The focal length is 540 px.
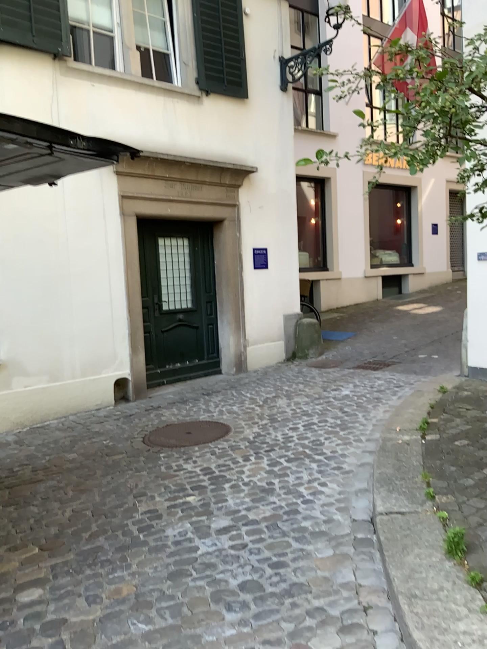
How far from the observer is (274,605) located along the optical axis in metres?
2.14

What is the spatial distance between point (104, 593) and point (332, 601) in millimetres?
952

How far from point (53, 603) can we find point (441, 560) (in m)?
1.61

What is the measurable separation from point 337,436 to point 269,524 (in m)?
1.45

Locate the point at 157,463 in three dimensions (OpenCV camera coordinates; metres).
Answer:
(-0.61, 0.99, 3.78)

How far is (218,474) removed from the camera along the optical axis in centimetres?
352

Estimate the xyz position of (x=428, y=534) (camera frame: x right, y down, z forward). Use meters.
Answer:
(0.83, 0.96, 2.44)

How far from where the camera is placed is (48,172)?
9.85ft

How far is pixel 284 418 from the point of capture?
4.67 m

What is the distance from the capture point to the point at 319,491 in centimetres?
318

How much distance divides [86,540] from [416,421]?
2481 mm

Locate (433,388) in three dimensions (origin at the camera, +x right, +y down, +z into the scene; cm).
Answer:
(174, 60, 496)

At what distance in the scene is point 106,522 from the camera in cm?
294

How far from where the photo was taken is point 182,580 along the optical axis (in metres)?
2.34

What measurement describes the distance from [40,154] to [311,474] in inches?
96.1

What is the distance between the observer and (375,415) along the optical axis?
14.7 ft

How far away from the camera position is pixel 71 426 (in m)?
4.95
